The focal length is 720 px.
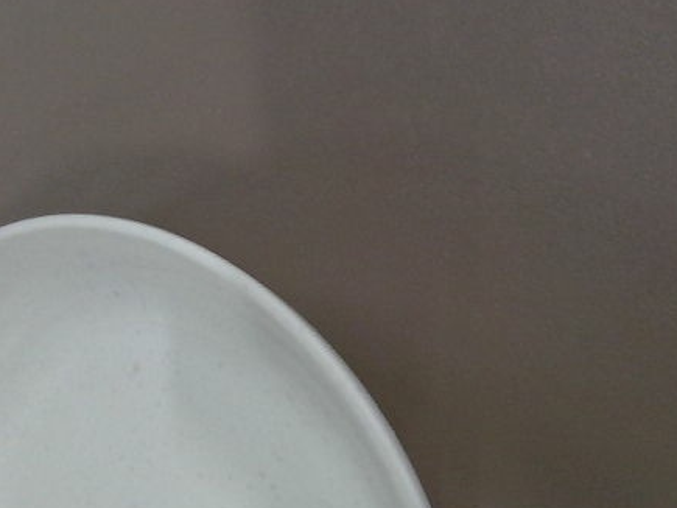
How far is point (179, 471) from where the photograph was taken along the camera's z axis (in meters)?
0.203

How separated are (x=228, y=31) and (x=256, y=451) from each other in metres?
0.112

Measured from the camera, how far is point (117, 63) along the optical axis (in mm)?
212

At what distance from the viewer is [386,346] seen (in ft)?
0.612

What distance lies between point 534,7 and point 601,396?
94mm

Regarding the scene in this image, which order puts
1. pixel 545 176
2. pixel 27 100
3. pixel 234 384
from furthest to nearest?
pixel 27 100 > pixel 234 384 > pixel 545 176

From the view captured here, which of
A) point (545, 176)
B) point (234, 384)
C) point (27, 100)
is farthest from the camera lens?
point (27, 100)

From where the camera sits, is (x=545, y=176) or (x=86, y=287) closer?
(x=545, y=176)

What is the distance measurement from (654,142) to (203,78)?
0.118m

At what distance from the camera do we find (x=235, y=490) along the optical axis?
0.196 metres

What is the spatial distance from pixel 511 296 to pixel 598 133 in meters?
0.044

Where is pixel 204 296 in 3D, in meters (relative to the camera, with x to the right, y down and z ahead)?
(-0.035, 0.012, 0.195)

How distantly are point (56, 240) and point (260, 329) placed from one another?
0.196ft

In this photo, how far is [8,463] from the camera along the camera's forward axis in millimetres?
226

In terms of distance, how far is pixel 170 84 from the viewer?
206 millimetres

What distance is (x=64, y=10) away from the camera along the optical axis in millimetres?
217

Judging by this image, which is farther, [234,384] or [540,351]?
[234,384]

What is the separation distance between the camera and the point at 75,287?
0.206m

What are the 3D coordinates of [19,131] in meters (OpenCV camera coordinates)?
(-0.095, -0.036, 0.225)

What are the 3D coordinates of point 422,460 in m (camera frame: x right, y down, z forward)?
(0.022, 0.054, 0.184)

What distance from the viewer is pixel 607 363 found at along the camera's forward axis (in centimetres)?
16.7

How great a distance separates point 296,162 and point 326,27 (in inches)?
1.39

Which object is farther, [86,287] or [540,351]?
[86,287]
